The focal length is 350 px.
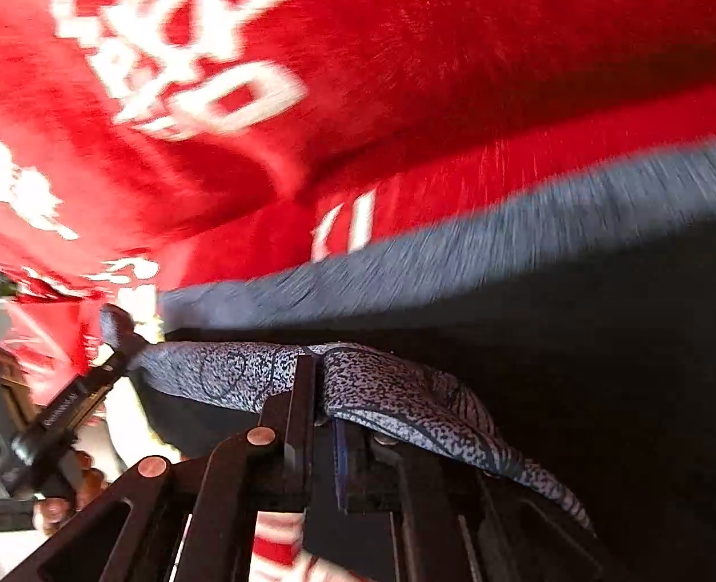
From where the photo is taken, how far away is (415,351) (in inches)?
6.40

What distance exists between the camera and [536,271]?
127mm

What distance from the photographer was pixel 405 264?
17.5 cm

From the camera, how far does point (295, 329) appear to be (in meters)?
0.228

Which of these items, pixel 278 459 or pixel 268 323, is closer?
pixel 278 459

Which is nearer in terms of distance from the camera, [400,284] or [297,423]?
[297,423]

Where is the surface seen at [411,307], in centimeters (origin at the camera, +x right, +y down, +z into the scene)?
(2.6, 0.8, 16.8)

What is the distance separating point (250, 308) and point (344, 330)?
0.341 ft

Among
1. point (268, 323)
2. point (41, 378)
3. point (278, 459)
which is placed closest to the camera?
point (278, 459)

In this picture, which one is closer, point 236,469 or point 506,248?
point 236,469

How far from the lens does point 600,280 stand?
0.108 meters

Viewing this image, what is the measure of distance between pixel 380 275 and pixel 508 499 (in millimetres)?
138

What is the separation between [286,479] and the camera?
2.62 inches

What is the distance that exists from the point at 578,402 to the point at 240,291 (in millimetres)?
250

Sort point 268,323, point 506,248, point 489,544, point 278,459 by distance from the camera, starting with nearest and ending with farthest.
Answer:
point 489,544
point 278,459
point 506,248
point 268,323

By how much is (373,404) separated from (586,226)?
4.03 inches

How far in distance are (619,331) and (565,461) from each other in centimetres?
5.1

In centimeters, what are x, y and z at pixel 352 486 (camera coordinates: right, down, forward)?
(0.0, 4.1, 6.6)

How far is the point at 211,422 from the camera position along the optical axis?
24.0 cm

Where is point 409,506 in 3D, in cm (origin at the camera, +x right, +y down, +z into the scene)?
(1.0, 4.0, 5.6)

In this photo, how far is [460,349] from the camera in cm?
14.6

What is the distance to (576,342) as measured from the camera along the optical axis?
11.2 cm

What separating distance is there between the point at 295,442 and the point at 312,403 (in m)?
0.018
